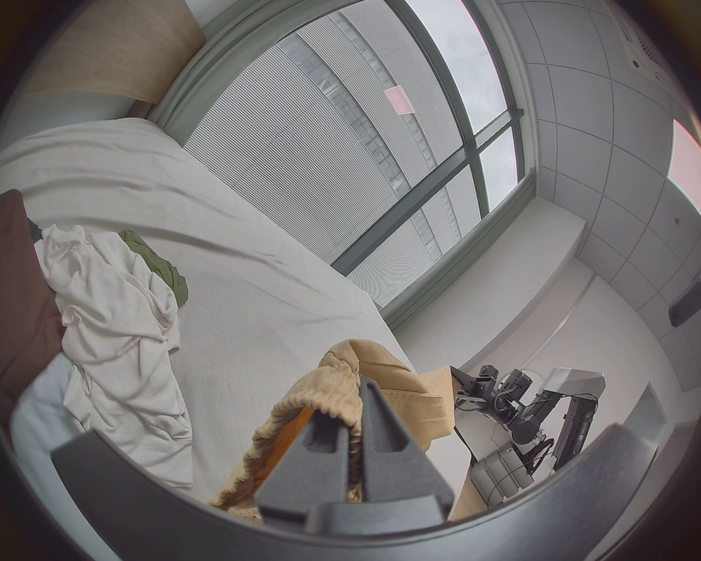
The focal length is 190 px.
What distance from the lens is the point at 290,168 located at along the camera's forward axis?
3.311ft

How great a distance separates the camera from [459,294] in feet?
6.270

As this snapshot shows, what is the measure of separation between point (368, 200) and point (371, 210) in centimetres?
9.0

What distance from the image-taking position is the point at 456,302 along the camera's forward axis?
1894mm

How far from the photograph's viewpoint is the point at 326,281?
1.018 meters

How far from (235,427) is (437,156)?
1.891 m

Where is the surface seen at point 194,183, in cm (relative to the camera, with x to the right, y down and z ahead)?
(-57.5, -35.6, 52.5)

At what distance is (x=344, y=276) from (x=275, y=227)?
0.710 metres

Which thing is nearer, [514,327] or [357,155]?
[357,155]

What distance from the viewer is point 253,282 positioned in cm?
47.5

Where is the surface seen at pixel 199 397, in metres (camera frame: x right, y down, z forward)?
(-0.205, 0.158, 0.187)

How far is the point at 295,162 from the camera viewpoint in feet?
3.293

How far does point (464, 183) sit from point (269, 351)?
198.5 centimetres

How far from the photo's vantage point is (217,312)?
0.316 metres

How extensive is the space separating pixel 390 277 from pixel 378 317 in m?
0.526

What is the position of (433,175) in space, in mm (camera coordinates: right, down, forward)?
(683, -863, 1365)

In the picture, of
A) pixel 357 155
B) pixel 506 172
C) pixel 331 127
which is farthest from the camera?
pixel 506 172

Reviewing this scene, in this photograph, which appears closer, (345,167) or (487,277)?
(345,167)

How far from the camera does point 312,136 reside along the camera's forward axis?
3.103ft

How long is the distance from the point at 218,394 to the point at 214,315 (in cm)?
15.2

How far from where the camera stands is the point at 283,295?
555 mm

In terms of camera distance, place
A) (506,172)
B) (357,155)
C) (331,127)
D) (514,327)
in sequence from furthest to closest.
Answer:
(514,327)
(506,172)
(357,155)
(331,127)

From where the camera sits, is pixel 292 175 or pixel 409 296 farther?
pixel 409 296
